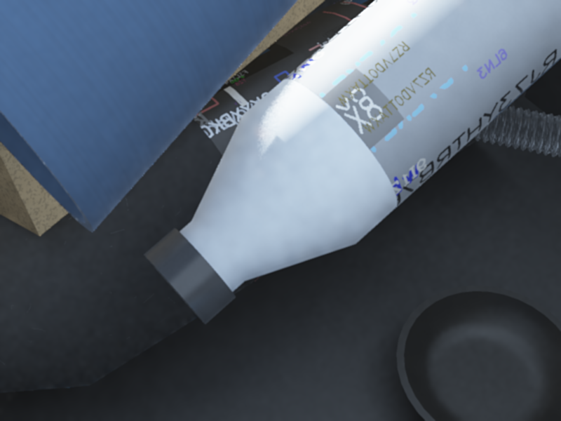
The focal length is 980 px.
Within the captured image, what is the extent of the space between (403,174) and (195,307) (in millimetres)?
77

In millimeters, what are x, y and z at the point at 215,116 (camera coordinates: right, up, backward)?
(-25, 36, -373)

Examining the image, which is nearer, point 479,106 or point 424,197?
point 479,106

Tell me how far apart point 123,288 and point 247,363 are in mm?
83

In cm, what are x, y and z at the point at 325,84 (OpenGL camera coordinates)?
(1.4, 3.9, -30.4)

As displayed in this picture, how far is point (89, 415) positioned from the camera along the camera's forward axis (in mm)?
389

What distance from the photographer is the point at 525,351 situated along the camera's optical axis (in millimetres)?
414

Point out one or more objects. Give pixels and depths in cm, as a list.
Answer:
- bottle (355, 136): 29.8 cm

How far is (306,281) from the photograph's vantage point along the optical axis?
43.5 cm

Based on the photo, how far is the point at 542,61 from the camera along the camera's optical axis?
12.62 inches

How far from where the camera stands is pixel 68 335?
1.113 ft

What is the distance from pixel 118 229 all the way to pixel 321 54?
9.5 centimetres

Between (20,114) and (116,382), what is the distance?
21.2cm

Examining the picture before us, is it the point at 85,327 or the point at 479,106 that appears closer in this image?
the point at 479,106

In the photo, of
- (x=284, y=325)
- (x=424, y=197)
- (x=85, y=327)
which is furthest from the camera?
(x=424, y=197)

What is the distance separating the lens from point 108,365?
36.0 centimetres

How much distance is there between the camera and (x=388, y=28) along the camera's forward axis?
308 millimetres

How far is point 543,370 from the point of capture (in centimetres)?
40.8
